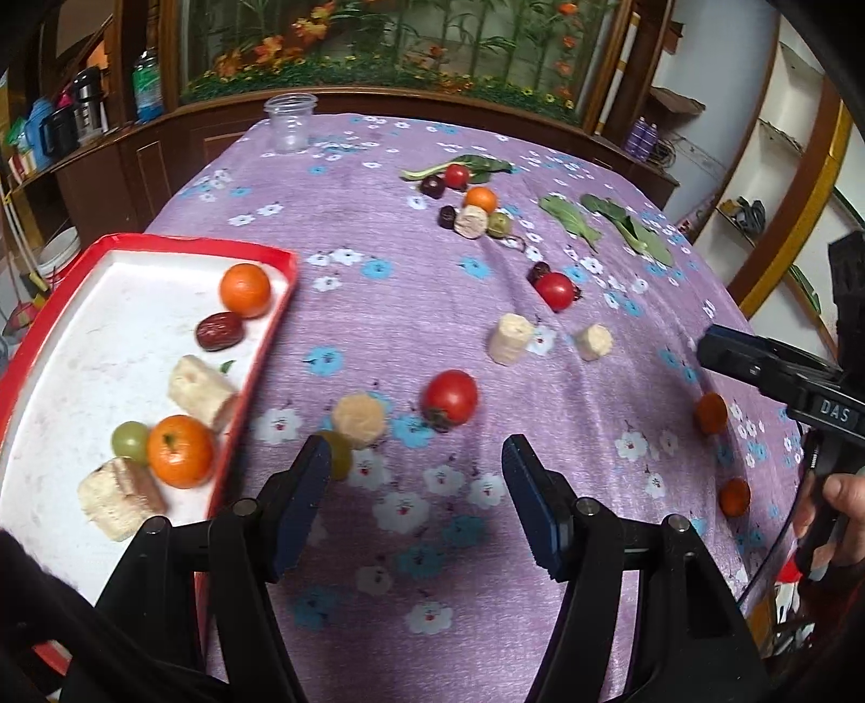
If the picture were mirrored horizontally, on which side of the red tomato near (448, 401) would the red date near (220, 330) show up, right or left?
right
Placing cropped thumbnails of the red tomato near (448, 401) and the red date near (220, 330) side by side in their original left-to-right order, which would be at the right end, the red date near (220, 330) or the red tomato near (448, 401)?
the red tomato
